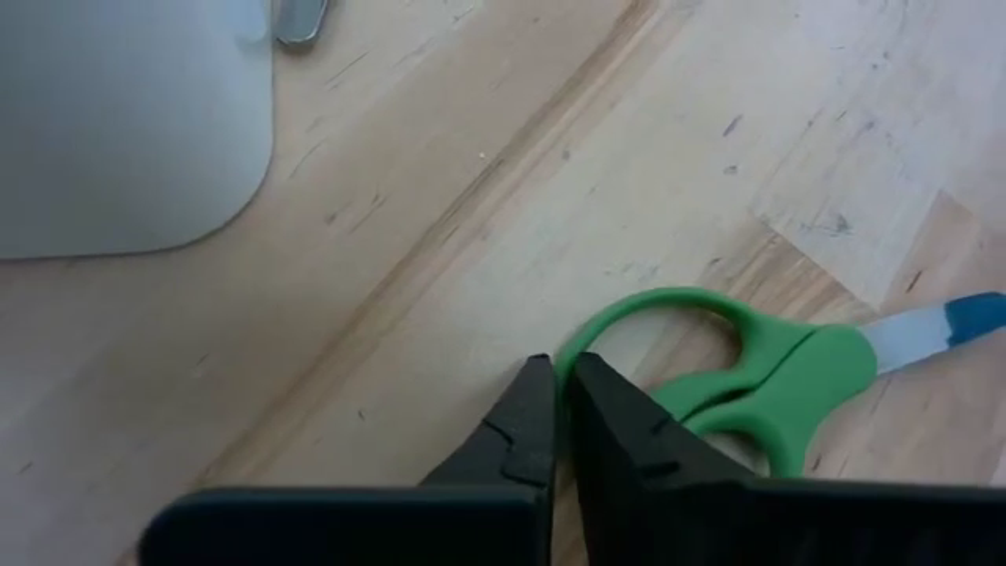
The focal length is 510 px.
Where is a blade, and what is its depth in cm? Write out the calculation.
Position in the image: (920, 332)
Opposite edges: (930, 306), (945, 349)
Span in pixels = √((945 - 930)² + (349 - 306)²) = 46 px
Real span ≈ 1.1 cm
Depth = focal length · real span / span in pixels = 510 · 1.1 / 46 = 12.2 cm
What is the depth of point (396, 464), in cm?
10.0
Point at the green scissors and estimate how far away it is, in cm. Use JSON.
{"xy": [808, 367], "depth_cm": 11.2}
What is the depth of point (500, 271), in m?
0.112
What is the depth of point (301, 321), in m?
0.103
